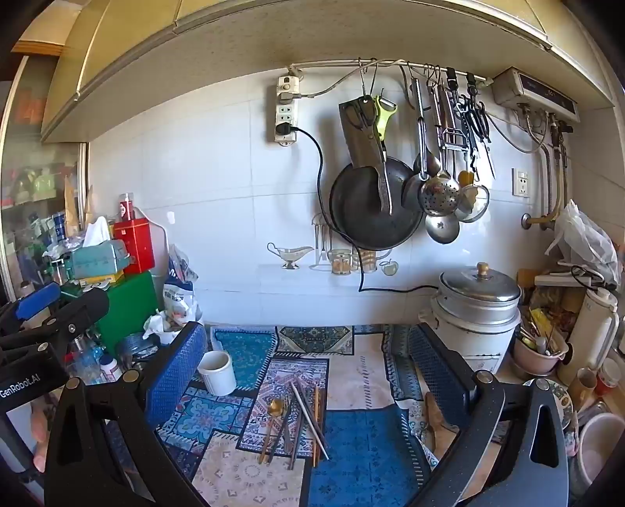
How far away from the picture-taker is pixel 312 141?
586 mm

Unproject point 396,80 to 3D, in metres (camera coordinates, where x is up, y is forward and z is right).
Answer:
(0.485, 0.494, 0.249)

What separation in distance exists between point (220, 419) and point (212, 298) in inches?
16.70

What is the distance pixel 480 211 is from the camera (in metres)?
0.48

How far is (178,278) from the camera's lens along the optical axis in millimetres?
626

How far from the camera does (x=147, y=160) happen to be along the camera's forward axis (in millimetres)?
670

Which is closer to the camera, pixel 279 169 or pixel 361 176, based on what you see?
pixel 361 176

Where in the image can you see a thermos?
(594, 332)

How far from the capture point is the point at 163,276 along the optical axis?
769mm

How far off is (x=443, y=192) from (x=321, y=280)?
408 mm

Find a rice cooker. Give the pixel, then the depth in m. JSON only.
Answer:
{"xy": [475, 312], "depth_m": 0.407}

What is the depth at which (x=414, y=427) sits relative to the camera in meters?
0.39

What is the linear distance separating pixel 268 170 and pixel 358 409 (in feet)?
2.14

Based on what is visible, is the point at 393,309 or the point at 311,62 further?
the point at 393,309

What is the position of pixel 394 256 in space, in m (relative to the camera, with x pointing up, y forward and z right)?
(0.002, 0.636, 0.245)

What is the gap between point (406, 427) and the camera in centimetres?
38.7

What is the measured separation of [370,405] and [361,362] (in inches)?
6.62

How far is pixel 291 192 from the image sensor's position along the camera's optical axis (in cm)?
63.3
